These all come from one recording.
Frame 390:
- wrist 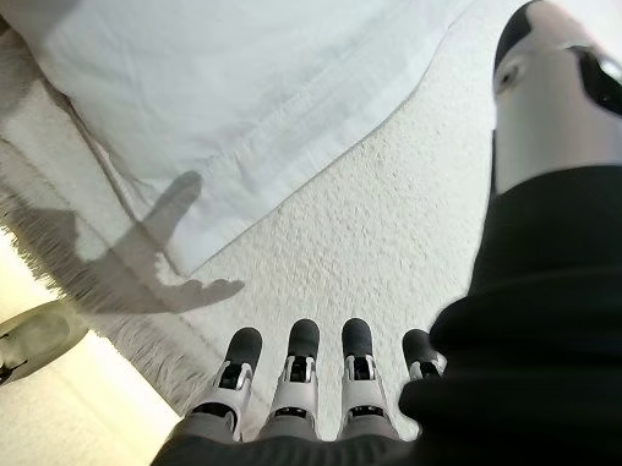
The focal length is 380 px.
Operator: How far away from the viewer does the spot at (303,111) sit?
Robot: 28.4 cm, roughly.
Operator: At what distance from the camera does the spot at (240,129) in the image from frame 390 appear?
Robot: It's 28.6 cm away.
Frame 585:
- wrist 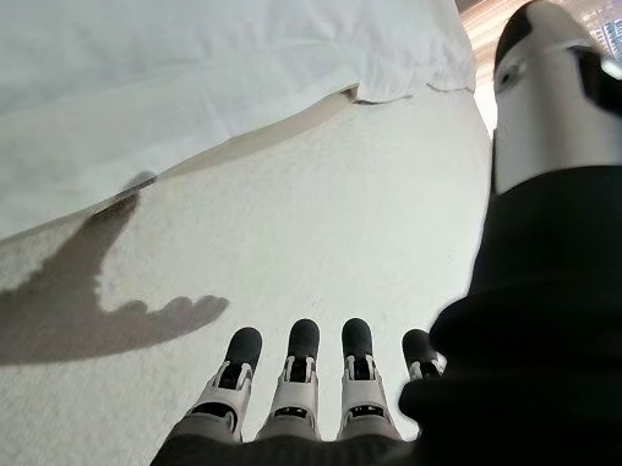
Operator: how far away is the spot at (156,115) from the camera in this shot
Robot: Its depth is about 21.8 cm.
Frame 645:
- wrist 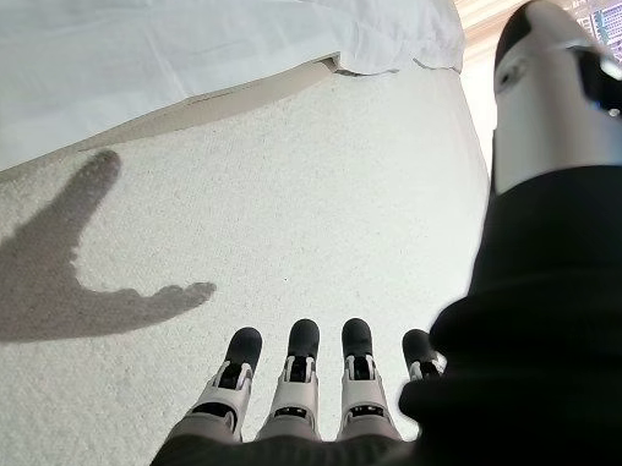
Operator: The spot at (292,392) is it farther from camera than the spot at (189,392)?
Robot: no
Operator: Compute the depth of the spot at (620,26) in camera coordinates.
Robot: Its depth is about 156.9 cm.
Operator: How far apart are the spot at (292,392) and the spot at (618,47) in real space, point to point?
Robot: approx 216.7 cm
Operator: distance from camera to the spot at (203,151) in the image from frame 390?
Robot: It's roughly 28.8 cm from the lens.
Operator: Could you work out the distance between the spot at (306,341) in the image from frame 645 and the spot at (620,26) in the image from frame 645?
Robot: It comes to 214.9 cm.
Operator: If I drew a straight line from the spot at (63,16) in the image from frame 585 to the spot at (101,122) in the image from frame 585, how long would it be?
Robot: Estimated: 5.8 cm.
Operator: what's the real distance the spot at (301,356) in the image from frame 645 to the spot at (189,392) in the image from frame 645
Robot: 11.1 cm or so.
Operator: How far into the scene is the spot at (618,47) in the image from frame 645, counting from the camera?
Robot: 159.3 cm or so.
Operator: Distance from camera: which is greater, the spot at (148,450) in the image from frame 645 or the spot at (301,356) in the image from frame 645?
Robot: The spot at (148,450) in the image from frame 645 is further away.
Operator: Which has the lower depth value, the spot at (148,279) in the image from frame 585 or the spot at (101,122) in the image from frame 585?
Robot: The nearer one is the spot at (101,122) in the image from frame 585.
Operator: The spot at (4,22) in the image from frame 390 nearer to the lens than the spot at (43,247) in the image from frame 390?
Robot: yes
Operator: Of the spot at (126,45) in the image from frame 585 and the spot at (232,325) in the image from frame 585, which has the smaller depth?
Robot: The spot at (126,45) in the image from frame 585, it seems.
